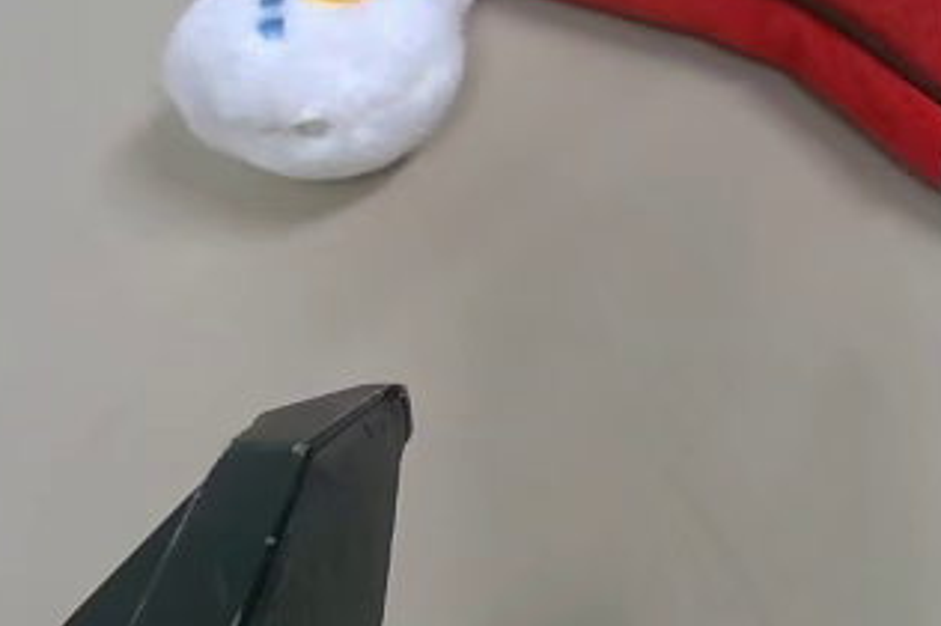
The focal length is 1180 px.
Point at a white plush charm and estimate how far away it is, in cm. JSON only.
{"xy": [314, 67], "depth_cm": 20.6}
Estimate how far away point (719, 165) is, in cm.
22.1
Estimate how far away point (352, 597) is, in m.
0.081
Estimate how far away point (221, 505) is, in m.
0.072
